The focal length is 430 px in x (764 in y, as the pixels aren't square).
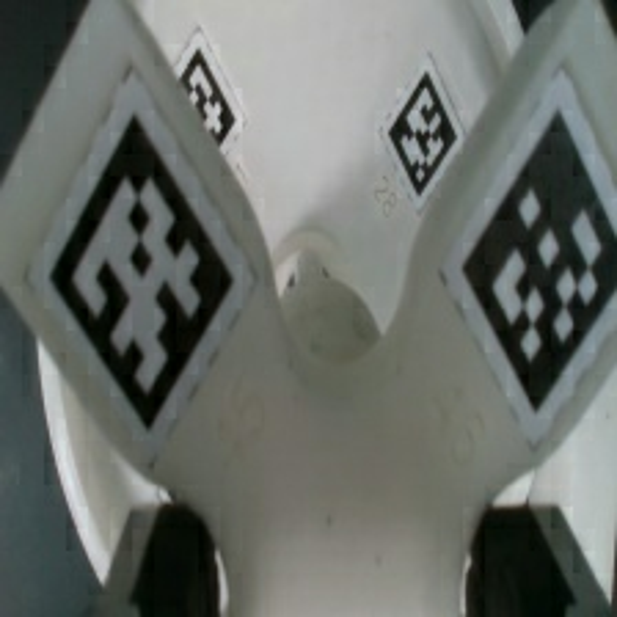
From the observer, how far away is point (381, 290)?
18.3 cm

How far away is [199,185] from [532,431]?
5.5 centimetres

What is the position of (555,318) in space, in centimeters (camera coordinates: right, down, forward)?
(3.6, 0.1, 6.6)

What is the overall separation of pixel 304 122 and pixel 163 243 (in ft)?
0.383

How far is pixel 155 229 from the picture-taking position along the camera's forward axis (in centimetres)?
6.2

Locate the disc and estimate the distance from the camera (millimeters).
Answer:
(304, 125), 172 millimeters

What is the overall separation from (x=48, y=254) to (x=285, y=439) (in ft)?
0.122

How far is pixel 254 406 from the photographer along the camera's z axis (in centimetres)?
6.8

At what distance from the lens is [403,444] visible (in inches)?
2.74

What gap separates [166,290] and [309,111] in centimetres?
11.8

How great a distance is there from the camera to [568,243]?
0.210ft

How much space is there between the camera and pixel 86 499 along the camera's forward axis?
0.163 m

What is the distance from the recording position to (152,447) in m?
0.068

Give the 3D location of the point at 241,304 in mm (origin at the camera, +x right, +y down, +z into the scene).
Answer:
(-11, 0, 65)

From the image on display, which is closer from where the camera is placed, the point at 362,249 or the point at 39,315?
the point at 39,315

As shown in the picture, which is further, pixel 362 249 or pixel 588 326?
pixel 362 249

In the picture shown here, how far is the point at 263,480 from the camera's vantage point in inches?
2.74
